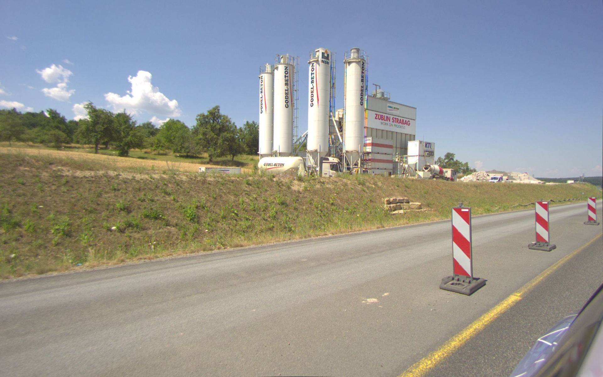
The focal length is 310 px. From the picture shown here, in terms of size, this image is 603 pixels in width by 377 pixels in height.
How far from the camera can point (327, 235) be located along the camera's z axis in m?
10.1

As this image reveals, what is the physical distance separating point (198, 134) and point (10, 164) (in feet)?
193

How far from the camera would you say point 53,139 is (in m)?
65.2

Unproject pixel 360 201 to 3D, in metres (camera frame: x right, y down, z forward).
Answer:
(3.55, 0.93, 17.62)

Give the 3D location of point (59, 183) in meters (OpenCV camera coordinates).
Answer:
(-7.31, -0.04, 9.58)

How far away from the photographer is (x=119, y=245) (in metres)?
8.41

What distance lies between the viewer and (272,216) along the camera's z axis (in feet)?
42.6

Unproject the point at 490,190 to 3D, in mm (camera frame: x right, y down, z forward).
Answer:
(20797, 588, 33638)

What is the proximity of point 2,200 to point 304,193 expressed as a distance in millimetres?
11217

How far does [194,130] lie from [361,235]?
205 ft

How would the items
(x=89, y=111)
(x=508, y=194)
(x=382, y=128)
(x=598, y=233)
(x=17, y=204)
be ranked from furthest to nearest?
1. (x=89, y=111)
2. (x=382, y=128)
3. (x=508, y=194)
4. (x=598, y=233)
5. (x=17, y=204)

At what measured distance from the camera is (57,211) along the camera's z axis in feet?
28.6

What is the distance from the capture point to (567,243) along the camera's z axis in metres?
8.29

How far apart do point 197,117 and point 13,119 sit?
125 feet

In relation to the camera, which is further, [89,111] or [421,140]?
[89,111]

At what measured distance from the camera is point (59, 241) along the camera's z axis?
7.98m

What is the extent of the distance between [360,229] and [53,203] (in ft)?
32.0

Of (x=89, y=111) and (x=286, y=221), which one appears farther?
(x=89, y=111)

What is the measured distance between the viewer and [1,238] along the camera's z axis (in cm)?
741

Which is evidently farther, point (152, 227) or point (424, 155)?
point (424, 155)

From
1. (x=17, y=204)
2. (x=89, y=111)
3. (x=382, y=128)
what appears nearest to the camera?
(x=17, y=204)

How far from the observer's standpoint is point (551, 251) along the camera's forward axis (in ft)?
25.0

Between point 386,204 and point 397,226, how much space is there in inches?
275
